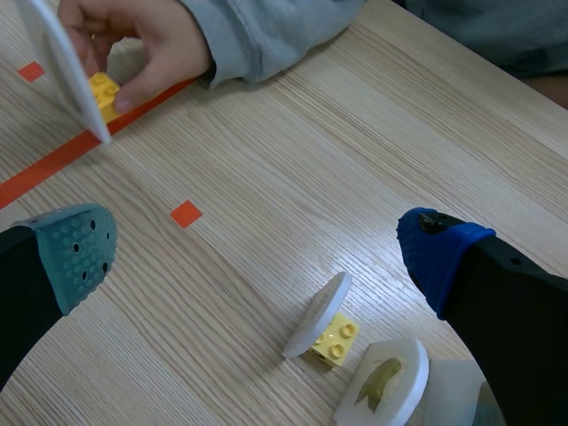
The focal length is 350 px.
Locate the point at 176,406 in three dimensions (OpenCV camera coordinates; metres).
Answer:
(-0.076, 0.131, 0.231)

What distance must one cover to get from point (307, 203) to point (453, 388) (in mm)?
176

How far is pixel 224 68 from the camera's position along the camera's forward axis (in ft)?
1.049

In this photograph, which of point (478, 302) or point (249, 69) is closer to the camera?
point (478, 302)

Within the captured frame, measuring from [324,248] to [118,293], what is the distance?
163 mm

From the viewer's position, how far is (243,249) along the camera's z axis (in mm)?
283

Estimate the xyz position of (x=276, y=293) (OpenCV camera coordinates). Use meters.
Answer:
(-0.010, 0.064, 0.272)

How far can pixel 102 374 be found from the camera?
0.762ft

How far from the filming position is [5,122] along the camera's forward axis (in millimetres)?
303

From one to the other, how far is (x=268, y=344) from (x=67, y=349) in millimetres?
139

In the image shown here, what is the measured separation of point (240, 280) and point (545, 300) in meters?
0.229

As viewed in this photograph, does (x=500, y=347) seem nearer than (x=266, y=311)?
Yes

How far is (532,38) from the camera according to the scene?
1.350ft

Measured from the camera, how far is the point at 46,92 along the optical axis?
32.3 cm

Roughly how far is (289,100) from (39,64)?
0.248 m

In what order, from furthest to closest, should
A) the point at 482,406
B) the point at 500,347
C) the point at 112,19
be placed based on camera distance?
the point at 112,19 → the point at 482,406 → the point at 500,347

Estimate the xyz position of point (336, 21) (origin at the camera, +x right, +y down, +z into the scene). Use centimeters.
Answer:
(5.1, -20.3, 36.9)

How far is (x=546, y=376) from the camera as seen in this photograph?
64 millimetres

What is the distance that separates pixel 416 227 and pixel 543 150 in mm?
367

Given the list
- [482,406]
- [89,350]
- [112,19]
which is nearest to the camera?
[482,406]

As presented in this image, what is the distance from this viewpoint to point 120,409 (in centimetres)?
22.5

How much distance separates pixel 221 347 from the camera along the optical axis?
25.0 centimetres

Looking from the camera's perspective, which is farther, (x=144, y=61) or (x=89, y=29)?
(x=144, y=61)
